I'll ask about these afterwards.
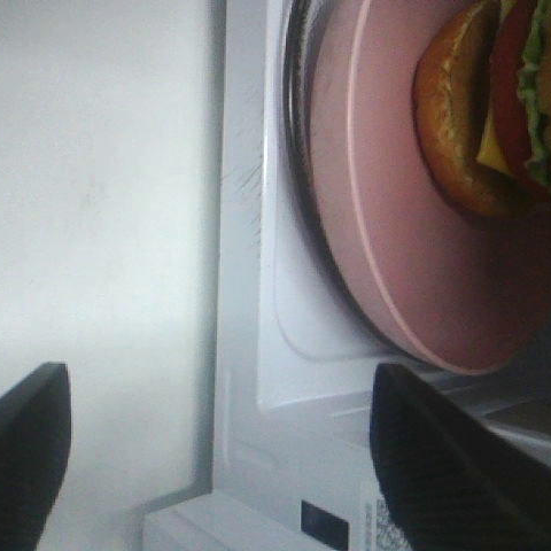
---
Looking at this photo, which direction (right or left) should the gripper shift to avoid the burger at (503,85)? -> Left
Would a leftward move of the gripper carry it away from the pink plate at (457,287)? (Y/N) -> Y
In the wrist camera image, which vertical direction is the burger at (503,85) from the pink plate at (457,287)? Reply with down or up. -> Up
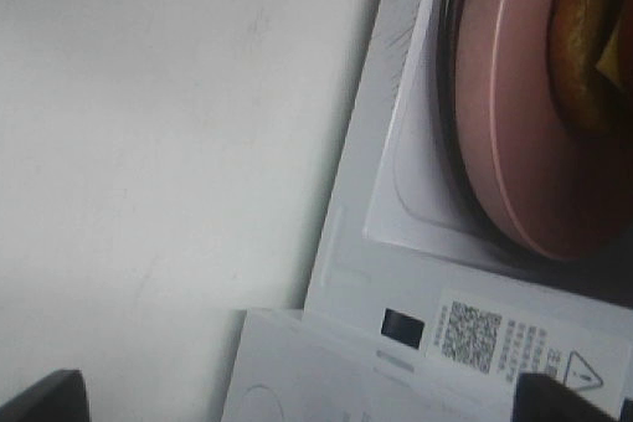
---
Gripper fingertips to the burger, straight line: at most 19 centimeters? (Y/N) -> N
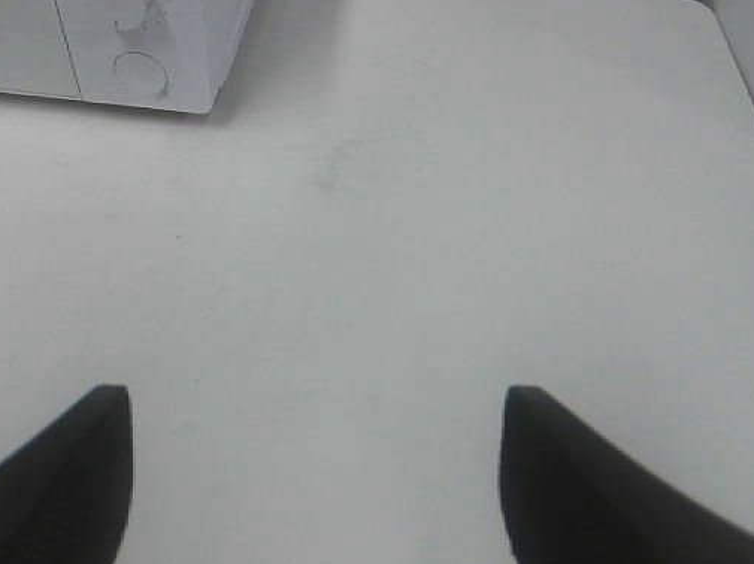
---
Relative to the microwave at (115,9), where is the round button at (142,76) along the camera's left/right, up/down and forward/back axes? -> 0.3 centimeters right, 2.8 centimeters down, 5.6 centimeters forward
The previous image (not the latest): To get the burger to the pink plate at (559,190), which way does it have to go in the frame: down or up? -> Down
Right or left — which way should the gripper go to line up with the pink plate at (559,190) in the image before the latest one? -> Right
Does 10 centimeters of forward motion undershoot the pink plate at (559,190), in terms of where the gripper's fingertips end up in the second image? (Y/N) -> Y
